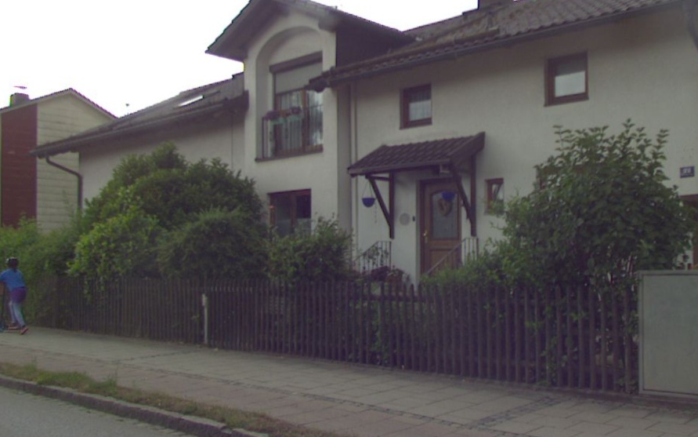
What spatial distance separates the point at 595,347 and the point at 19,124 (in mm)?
30670

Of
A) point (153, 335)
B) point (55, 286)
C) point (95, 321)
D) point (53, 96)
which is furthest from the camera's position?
point (53, 96)

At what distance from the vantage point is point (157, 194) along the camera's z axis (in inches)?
608

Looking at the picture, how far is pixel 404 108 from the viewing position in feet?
50.1

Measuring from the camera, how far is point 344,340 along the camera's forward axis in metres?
9.93

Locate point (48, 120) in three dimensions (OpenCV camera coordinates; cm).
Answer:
(-1298, -411, 3443)

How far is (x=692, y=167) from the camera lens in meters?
11.2

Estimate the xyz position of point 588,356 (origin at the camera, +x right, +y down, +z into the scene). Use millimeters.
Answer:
(2393, 1338, 7672)

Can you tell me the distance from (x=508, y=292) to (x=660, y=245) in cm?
168

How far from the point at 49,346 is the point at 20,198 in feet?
74.8

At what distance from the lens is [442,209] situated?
14589 mm

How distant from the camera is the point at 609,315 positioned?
7.46 metres

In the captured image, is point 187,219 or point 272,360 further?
point 187,219

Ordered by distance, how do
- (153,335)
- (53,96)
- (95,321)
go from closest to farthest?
(153,335) → (95,321) → (53,96)

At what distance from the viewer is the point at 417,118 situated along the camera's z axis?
49.7 ft

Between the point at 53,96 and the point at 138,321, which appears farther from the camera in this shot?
the point at 53,96

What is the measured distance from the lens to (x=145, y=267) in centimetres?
1400

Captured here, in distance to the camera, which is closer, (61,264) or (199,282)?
(199,282)

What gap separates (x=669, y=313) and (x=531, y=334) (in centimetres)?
179

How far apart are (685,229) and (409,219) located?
7.70m

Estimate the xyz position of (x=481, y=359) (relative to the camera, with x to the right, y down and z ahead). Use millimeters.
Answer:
(1456, 1502, 8479)

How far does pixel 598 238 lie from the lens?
757 centimetres

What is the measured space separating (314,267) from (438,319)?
2.05 metres
